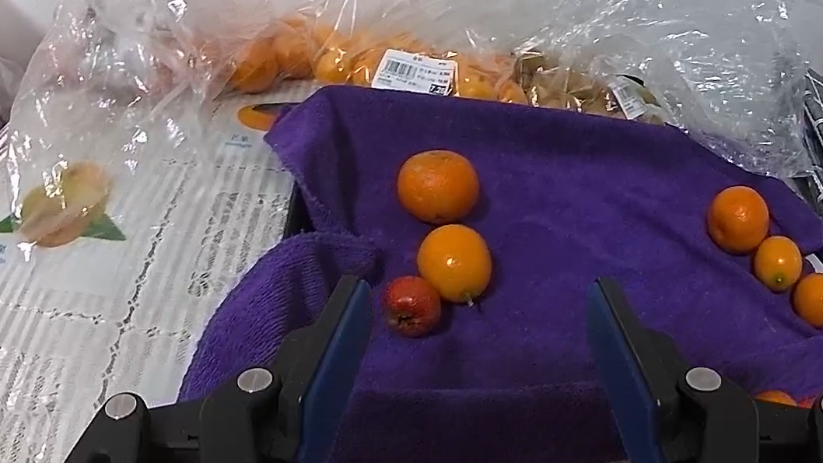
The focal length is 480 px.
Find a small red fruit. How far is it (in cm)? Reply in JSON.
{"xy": [412, 306], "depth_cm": 17.4}
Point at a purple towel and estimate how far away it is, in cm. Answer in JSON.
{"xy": [564, 185], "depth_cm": 30.4}
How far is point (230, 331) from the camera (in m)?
0.131
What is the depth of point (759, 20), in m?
0.293
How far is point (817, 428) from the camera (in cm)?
5.4
